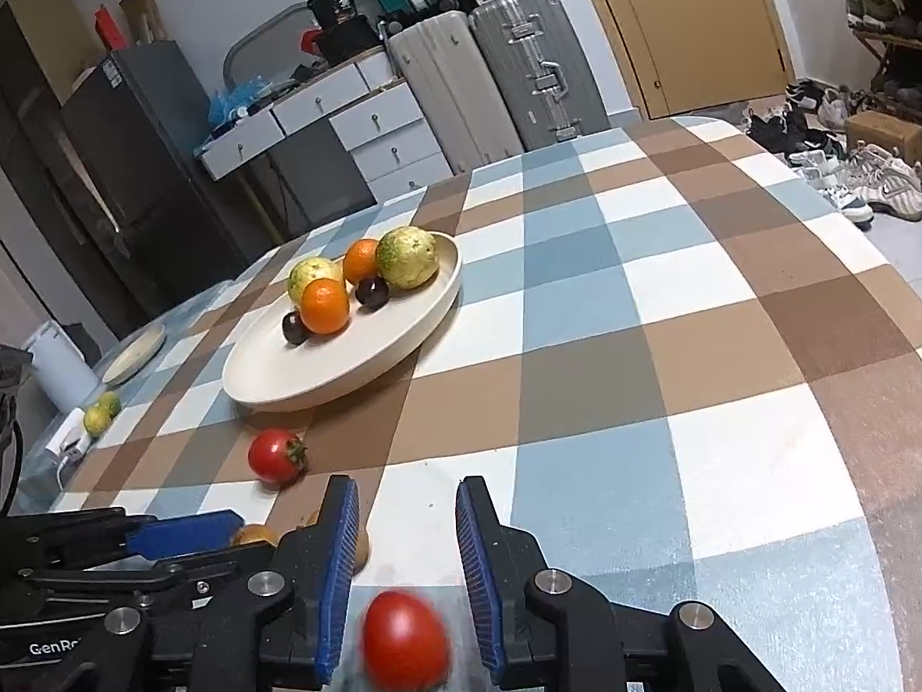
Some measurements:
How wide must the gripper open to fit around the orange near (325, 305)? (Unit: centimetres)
3.6 cm, roughly.
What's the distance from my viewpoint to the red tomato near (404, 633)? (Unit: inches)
Somewhere near 4.9 in.
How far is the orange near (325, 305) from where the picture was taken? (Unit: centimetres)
That's 33.9 cm.
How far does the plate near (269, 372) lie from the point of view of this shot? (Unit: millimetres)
It's roughly 362 mm from the lens.
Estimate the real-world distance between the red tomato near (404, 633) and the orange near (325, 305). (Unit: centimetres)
Roughly 25.5 cm.
